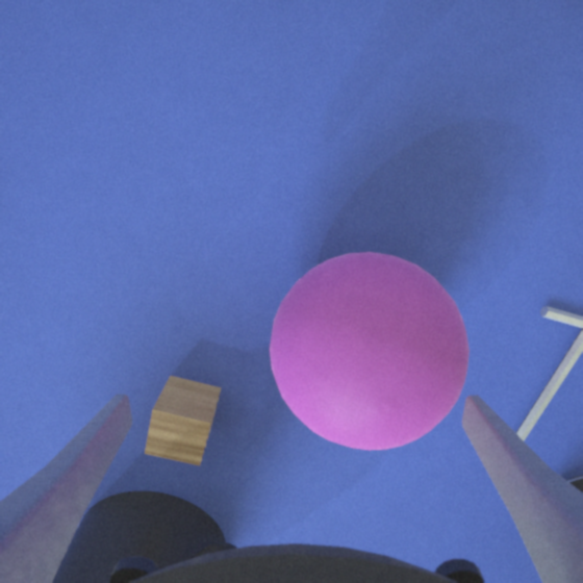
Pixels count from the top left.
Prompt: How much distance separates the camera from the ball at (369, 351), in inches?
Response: 4.3 inches.

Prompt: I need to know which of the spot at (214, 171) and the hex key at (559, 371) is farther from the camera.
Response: The hex key at (559, 371).

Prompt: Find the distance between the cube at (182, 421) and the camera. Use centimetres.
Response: 16.7 centimetres.

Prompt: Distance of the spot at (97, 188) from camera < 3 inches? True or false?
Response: False.

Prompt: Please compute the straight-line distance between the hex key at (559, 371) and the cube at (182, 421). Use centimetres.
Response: 16.5 centimetres.

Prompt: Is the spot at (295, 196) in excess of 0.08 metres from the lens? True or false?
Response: True.

